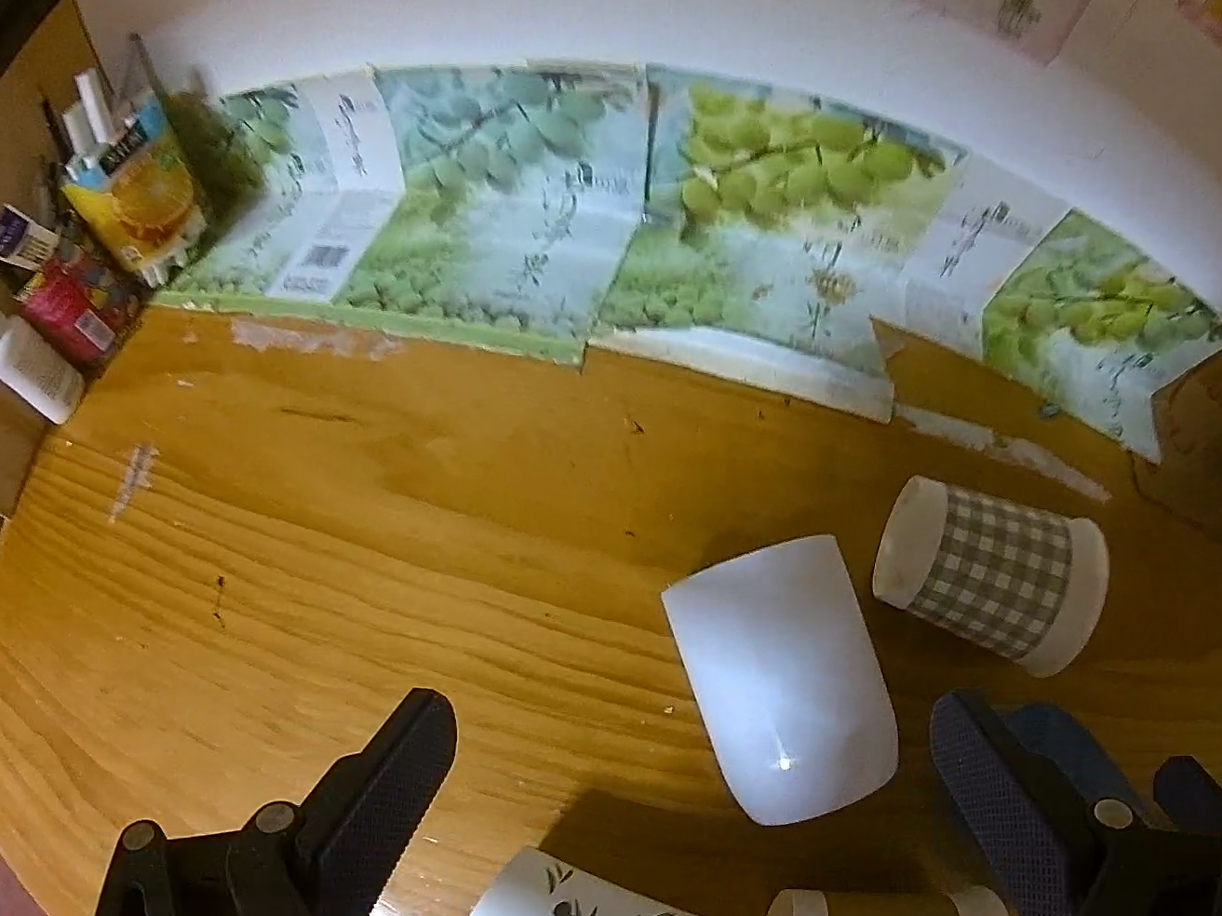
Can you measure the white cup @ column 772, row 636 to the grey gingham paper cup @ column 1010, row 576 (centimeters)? 9.3 cm
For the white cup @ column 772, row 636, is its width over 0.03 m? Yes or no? yes
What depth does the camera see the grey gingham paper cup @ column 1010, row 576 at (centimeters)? 18.5 cm
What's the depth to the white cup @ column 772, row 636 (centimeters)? 17.6 cm
